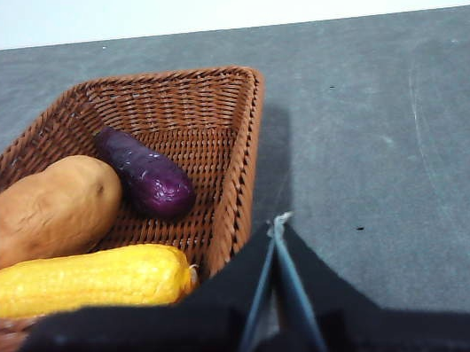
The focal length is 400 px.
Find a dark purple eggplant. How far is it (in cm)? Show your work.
Location: (160, 190)
Edge pixels: (125, 189), (161, 154)
Apparent span = √((161 − 125)² + (189 − 154)²) = 50 px
Real span ≈ 3.5 cm
Distance from the camera = focal length × real span / apparent span = 400 × 3.5 / 50 = 28.0 cm
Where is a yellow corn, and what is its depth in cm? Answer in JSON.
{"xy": [137, 274], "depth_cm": 20.5}
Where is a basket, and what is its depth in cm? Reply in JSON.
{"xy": [199, 116], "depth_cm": 40.3}
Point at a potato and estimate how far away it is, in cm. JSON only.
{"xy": [57, 211], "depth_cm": 23.8}
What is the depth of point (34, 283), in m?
0.205
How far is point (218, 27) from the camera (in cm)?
72.2
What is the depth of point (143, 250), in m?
0.217
